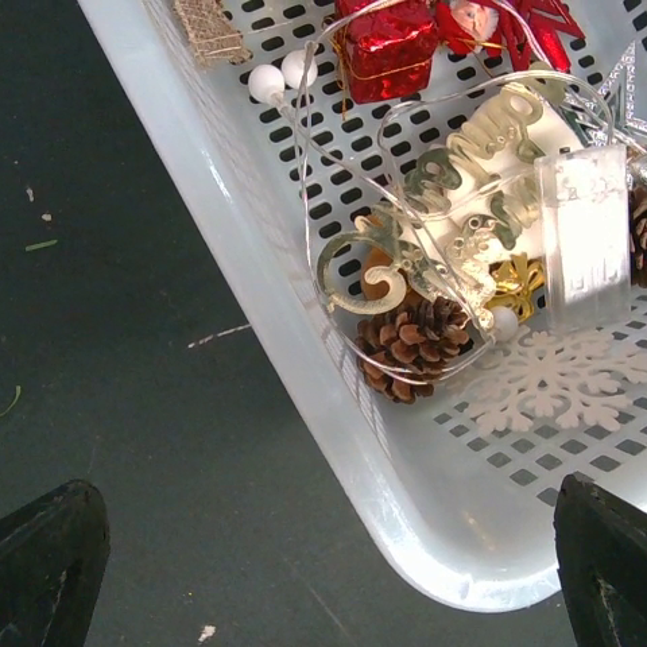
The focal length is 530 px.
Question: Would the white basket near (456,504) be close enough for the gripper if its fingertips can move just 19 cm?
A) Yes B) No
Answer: A) Yes

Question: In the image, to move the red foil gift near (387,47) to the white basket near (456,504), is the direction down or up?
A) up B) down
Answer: B) down

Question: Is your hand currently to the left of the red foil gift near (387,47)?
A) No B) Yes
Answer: B) Yes

